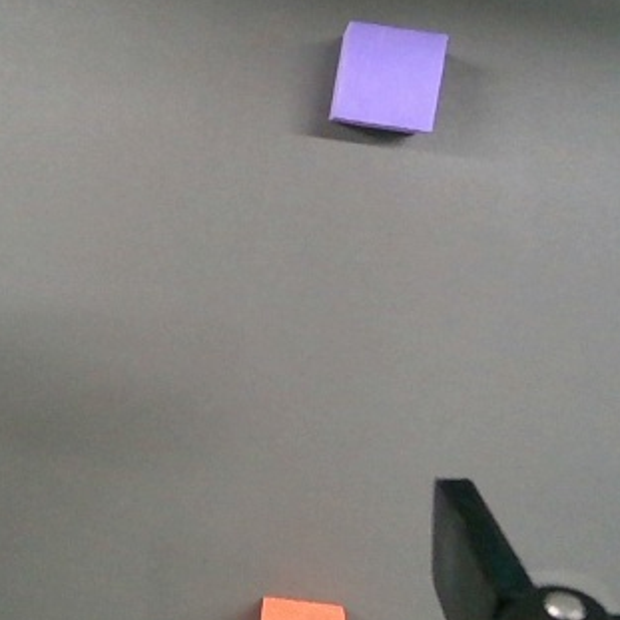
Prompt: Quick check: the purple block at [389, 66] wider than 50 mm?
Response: Yes

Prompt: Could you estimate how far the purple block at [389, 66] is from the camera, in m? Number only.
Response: 0.476

